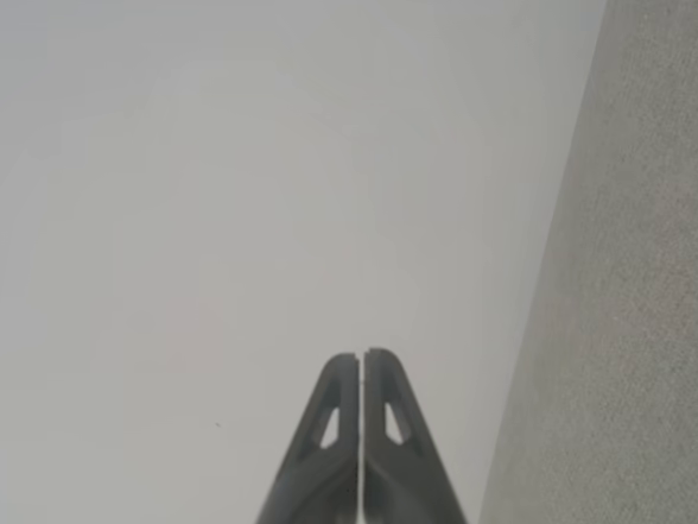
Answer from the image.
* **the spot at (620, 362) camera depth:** 11.3 in
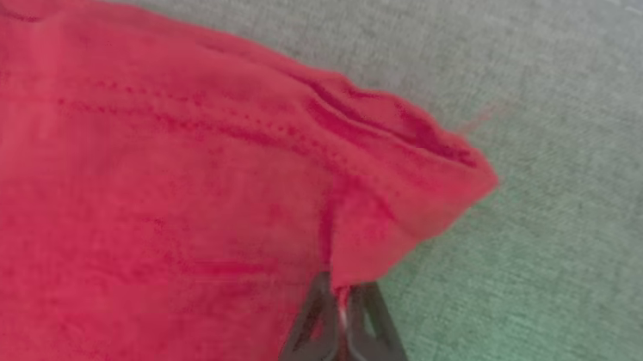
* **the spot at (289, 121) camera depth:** 4.6 in
